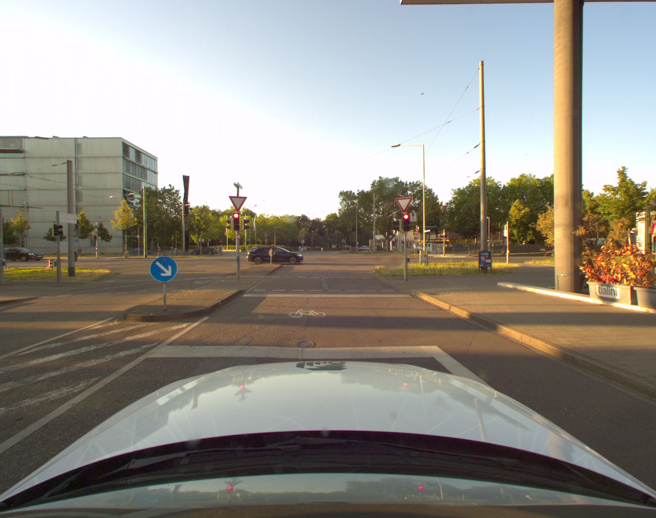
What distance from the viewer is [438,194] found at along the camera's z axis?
5962 centimetres

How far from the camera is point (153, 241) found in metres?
69.8

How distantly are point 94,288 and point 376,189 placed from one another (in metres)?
56.3

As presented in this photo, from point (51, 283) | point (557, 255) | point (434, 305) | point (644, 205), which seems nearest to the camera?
point (434, 305)

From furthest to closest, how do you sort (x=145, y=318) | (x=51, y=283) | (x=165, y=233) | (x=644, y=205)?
1. (x=165, y=233)
2. (x=644, y=205)
3. (x=51, y=283)
4. (x=145, y=318)

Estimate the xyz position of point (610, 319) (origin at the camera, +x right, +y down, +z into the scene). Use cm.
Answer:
(538, 112, 604)

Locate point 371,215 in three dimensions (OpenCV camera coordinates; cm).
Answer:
(1016, -1019, 7163)

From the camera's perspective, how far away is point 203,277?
1616cm

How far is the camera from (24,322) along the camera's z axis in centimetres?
672

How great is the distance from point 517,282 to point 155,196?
7543 centimetres

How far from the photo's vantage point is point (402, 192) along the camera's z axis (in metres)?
67.1

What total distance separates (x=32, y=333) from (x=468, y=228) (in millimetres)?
64217

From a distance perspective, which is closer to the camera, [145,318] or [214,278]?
[145,318]

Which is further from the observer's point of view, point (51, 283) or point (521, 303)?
point (51, 283)

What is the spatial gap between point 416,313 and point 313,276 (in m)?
9.49

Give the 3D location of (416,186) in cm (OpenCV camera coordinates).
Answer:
(1950, -1597, 6754)

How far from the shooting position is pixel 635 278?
6684mm

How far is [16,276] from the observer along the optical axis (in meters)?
16.6

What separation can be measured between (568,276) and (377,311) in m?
6.49

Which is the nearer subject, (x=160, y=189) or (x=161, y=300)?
(x=161, y=300)

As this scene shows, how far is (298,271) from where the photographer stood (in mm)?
19278

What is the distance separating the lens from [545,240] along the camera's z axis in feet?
35.2

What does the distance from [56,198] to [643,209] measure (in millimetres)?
95681
